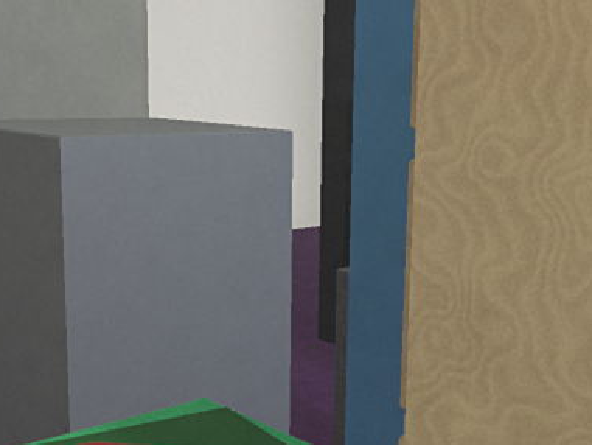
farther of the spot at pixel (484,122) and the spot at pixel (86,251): The spot at pixel (86,251).
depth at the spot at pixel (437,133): 33.8 centimetres.
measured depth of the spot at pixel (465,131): 33.0 centimetres.
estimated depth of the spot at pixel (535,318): 31.9 centimetres.
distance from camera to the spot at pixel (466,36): 32.6 centimetres.
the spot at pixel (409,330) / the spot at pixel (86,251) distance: 134.1 centimetres.
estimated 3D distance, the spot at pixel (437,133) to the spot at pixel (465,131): 1.2 centimetres.
